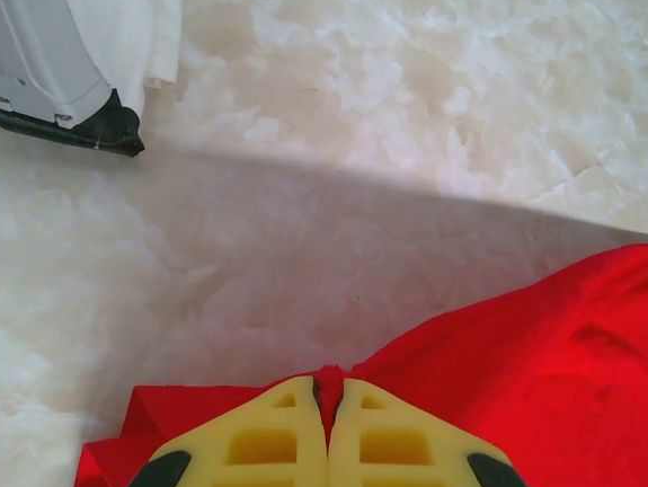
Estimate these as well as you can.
Please identify which of the spot at (x=79, y=145) and the spot at (x=273, y=431) is nearest the camera.
Options: the spot at (x=273, y=431) | the spot at (x=79, y=145)
the spot at (x=273, y=431)
Give me the depth of the metal frame post near (x=44, y=53).
Options: 19.6 centimetres | 42.8 centimetres | 93.4 centimetres
19.6 centimetres
Is it the spot at (x=68, y=89) or the spot at (x=521, y=452) that's farther from the camera?
Options: the spot at (x=68, y=89) | the spot at (x=521, y=452)
the spot at (x=521, y=452)
